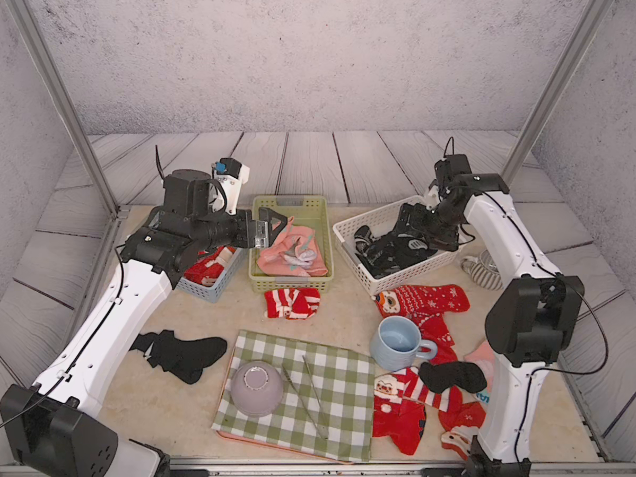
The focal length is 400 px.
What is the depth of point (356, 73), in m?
0.963
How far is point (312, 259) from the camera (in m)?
1.060
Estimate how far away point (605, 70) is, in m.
0.834
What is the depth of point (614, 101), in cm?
81.3
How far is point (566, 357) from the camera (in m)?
0.960
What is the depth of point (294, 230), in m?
1.084
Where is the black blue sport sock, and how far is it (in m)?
(369, 249), 1.061 m
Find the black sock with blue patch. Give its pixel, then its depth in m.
(185, 361), 0.923 m
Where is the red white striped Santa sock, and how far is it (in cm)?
(438, 377), 87.6 cm
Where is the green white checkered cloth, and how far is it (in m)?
(327, 405), 0.851 m
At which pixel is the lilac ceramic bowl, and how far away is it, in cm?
(257, 386), 81.0 cm
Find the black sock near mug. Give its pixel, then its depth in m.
(470, 376), 0.858 m
